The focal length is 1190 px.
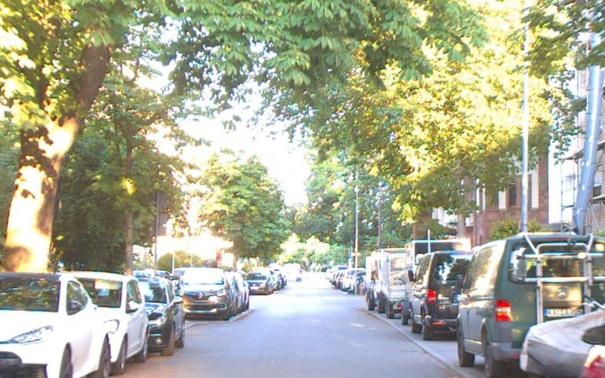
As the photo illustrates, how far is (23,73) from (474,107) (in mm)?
21074

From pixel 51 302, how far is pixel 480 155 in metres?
27.0

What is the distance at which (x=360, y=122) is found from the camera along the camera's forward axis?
40.6 metres

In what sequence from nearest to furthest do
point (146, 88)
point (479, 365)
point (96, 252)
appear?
point (479, 365)
point (146, 88)
point (96, 252)

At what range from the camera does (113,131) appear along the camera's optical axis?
37.0 metres

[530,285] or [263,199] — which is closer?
[530,285]

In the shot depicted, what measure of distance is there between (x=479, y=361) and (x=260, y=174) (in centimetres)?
6004

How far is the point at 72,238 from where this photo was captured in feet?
121

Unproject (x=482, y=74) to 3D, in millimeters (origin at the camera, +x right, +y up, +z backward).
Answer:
(5693, 3459, -37832)

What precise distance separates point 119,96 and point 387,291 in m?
12.9

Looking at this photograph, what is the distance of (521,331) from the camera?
15821mm

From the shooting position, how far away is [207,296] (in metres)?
37.1

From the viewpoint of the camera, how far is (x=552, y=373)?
14.4 metres

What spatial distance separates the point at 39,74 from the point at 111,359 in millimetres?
5401

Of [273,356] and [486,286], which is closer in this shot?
[486,286]

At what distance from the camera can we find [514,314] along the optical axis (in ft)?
52.0

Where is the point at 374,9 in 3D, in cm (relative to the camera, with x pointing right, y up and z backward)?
(136, 322, -2260)

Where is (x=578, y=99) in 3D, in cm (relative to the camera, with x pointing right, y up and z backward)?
(1045, 324, -4509)

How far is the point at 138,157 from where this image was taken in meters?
33.5

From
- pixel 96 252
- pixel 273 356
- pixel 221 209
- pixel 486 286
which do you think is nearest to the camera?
pixel 486 286

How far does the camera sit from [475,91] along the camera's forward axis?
3742cm

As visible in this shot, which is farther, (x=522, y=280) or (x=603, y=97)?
(x=603, y=97)

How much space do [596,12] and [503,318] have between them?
4074 mm
